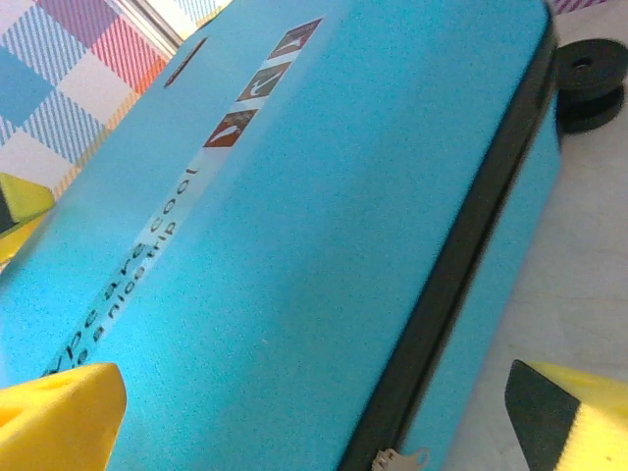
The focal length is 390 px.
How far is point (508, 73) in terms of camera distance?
0.635 feet

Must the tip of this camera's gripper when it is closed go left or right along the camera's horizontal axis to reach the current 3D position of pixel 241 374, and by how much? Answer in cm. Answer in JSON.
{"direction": "left", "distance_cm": 2.3}

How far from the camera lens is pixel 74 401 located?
76 millimetres

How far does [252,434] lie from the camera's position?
122mm

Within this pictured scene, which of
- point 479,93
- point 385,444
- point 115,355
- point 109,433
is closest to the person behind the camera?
point 109,433

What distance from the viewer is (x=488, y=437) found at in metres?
0.231

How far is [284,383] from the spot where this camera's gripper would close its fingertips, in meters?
0.039

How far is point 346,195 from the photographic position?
5.50 inches

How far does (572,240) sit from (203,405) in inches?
10.33

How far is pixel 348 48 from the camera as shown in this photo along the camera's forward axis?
0.151 metres

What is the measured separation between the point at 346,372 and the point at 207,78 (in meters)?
0.177

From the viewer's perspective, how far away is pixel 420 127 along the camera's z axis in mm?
160

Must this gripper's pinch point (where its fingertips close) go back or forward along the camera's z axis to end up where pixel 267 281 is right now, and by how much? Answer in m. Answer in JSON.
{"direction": "forward", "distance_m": 0.034}

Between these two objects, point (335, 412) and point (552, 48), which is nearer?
point (335, 412)

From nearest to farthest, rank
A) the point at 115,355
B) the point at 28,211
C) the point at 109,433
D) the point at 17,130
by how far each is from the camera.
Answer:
1. the point at 109,433
2. the point at 115,355
3. the point at 28,211
4. the point at 17,130

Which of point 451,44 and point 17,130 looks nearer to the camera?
point 451,44

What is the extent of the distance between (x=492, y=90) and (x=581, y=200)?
144 millimetres

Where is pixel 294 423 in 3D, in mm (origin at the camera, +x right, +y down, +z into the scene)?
(-5, 64, 132)

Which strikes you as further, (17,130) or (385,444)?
(17,130)

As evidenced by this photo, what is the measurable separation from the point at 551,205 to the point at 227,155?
251mm

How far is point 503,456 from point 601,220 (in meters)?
0.167

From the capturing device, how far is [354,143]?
0.142 meters

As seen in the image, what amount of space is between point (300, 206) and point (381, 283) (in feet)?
0.153

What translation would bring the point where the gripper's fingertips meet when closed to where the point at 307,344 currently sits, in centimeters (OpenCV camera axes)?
(-0.2, 0.2, 4.0)

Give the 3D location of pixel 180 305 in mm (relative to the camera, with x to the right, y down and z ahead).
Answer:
(-42, 22, 125)

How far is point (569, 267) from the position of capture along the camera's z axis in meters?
0.255

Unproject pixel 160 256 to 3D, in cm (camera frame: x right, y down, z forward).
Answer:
(-5.4, 0.7, 13.9)
